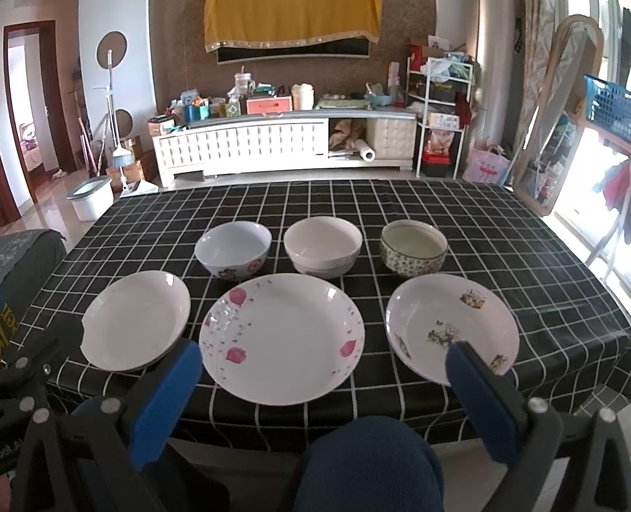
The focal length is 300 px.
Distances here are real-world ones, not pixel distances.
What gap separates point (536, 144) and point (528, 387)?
2.16m

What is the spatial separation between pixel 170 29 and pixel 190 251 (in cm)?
205.8

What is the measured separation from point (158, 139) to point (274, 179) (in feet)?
2.79

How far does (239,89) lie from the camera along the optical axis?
61.98 inches

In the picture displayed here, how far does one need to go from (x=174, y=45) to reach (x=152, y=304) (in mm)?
2128

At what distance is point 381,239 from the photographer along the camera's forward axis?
16.57 inches

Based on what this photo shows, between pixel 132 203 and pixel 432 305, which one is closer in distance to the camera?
pixel 432 305

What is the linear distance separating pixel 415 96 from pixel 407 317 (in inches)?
73.72

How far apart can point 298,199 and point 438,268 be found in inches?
14.29

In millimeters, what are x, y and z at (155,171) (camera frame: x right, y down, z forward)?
(-1237, -648, 1948)

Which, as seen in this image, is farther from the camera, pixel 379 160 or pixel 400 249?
pixel 379 160

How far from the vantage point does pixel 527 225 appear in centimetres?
56.2

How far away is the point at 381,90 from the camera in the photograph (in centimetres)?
182.0

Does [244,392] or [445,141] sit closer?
[244,392]

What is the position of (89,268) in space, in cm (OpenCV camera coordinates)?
(-46.2, 2.5, 46.6)

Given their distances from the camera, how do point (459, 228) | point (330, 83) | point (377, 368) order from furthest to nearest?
point (330, 83)
point (459, 228)
point (377, 368)

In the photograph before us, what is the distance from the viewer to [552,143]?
1.71 meters

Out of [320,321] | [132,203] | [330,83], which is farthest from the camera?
[330,83]

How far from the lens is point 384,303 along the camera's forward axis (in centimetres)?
39.6

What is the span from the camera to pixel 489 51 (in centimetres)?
133.7

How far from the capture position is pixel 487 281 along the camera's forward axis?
420 millimetres

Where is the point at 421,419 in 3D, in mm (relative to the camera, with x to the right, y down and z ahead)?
(113, 178, 267)

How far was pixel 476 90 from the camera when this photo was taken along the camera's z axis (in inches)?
61.18
